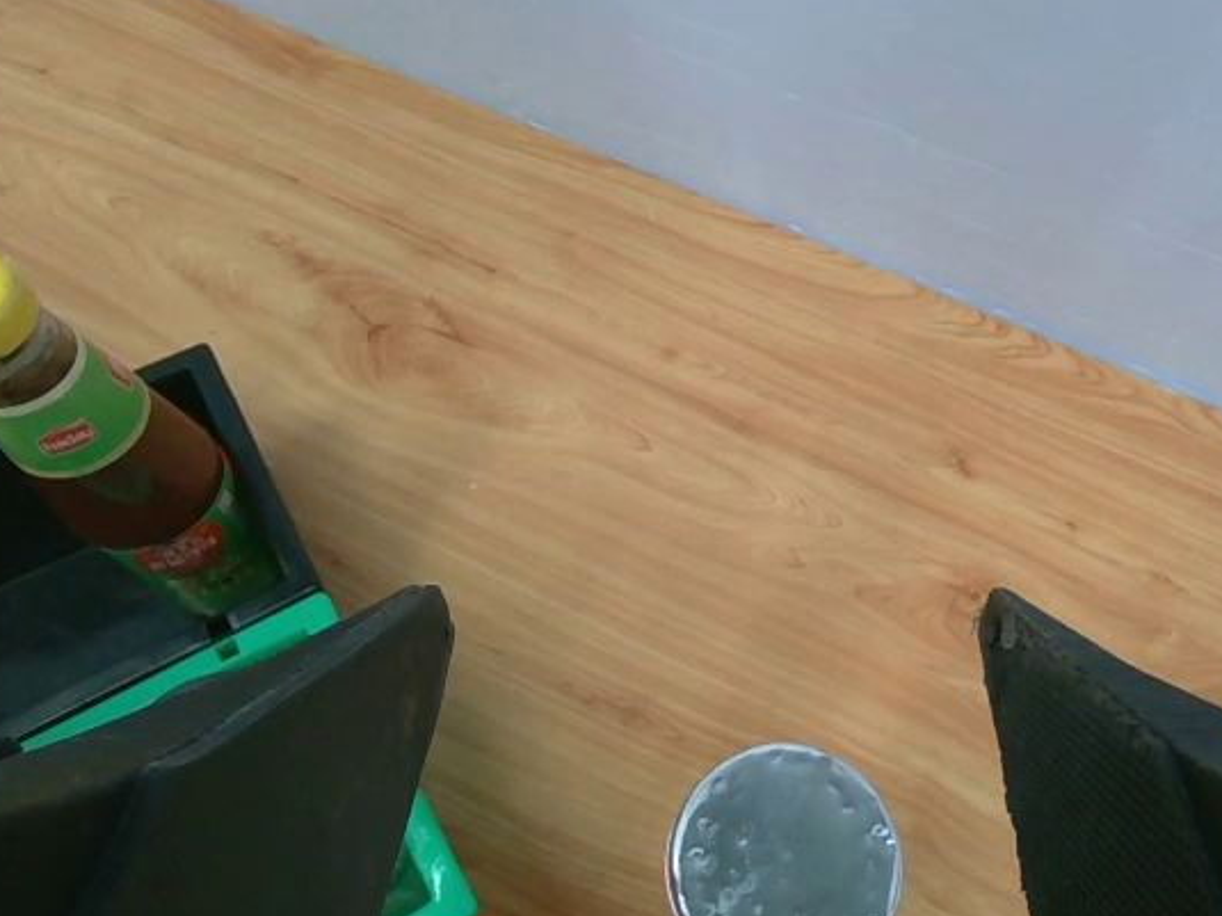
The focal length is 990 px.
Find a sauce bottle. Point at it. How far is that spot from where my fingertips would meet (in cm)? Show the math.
Where the fingertips would meet: pixel (702, 612), depth ≈ 14.9 cm
Sauce bottle: pixel (122, 460), depth ≈ 30.1 cm
Ahead = object depth − fingertip depth = 30.1 − 14.9 = 15.2 cm
Right of the fingertips ≈ -18.6 cm
Down from the fingertips ≈ -2.6 cm
Distance = √(ahead² + right² + down²) = √(15.2² + (-18.6)² + (-2.6)²) = 24.2 cm
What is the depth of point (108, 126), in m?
0.53
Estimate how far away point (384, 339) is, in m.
0.48
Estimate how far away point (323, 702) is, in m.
0.11
